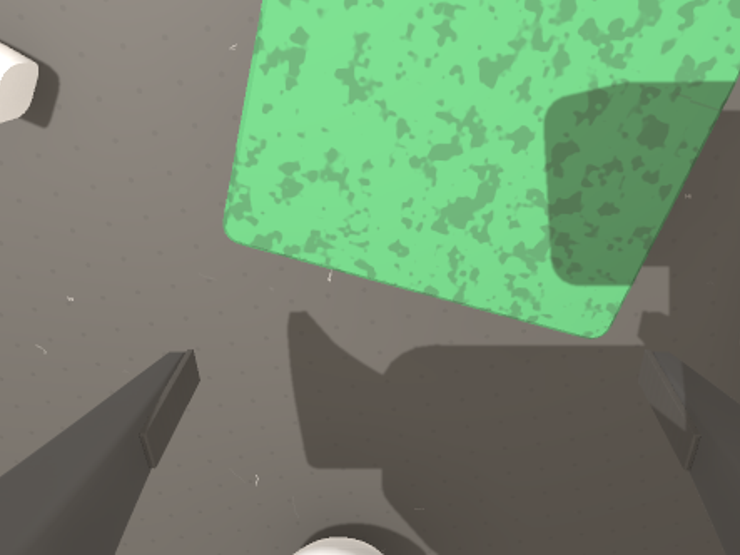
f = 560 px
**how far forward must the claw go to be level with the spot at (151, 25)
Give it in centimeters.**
4.2 centimeters

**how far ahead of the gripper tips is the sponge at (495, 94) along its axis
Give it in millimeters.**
8 millimeters

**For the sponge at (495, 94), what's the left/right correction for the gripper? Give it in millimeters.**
12 millimeters to the right

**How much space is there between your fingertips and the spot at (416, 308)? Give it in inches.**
1.5 inches

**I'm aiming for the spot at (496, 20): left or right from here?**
right

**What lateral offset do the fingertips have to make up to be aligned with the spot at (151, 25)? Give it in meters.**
0.056 meters to the left

